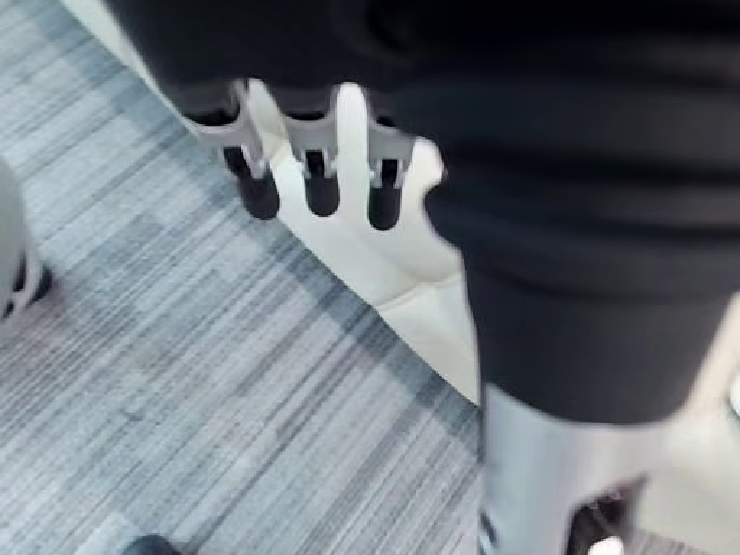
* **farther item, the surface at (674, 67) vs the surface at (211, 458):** the surface at (211, 458)
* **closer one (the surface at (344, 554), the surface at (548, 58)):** the surface at (548, 58)
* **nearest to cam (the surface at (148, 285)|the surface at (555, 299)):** the surface at (555, 299)
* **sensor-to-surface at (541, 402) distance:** 0.11 metres
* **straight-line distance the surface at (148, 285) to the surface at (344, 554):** 0.42 metres
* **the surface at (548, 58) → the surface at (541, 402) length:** 0.08 metres
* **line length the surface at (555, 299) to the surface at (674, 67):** 0.04 metres
